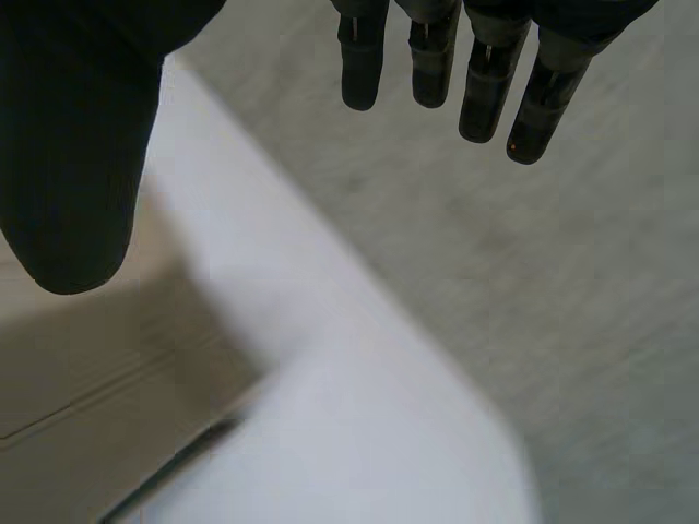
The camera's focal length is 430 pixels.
Input: Range to the shorts at (x=97, y=383)?
Output: The camera depth at the shorts at (x=97, y=383) is 21.2cm.
Input: What distance is the spot at (x=442, y=124) from the camera at?
Output: Seen from the camera, the spot at (x=442, y=124) lies at a depth of 55.7cm.
Input: distance camera the spot at (x=55, y=497)
Output: The distance between the lens and the spot at (x=55, y=497) is 16.8cm.
Input: Need depth of the spot at (x=230, y=28) from the camera.
Output: The spot at (x=230, y=28) lies at roughly 60.3cm from the camera.
Input: Estimate depth: the spot at (x=28, y=468).
Output: The range from the camera to the spot at (x=28, y=468) is 16.7cm.
